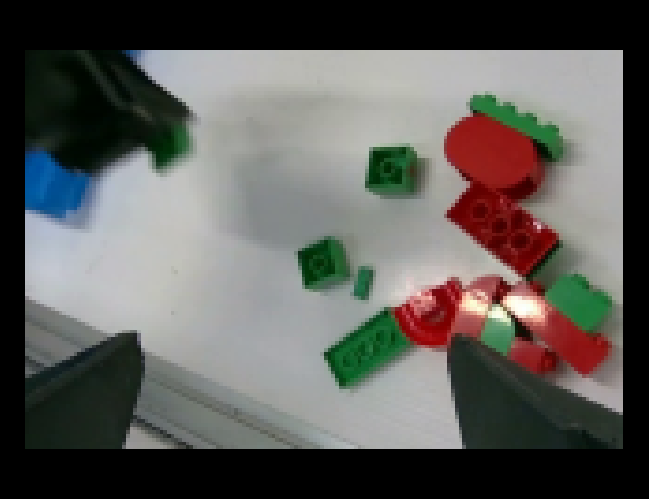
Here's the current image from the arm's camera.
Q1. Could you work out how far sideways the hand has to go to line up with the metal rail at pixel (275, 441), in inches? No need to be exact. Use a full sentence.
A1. In the left-right direction, the metal rail at pixel (275, 441) is displaced from the claw by 1 inch left.

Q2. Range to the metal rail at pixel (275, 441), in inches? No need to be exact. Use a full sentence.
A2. The metal rail at pixel (275, 441) sits 17 inches from the camera.

